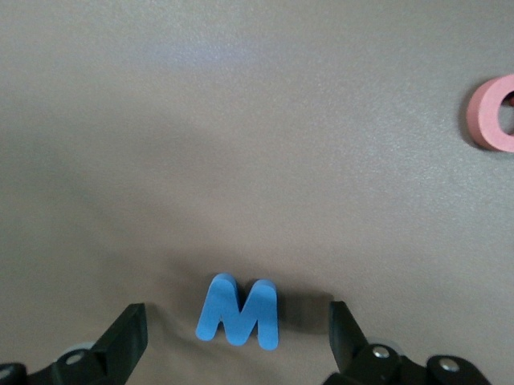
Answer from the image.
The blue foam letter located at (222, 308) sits 2.2 cm from the gripper's fingertips.
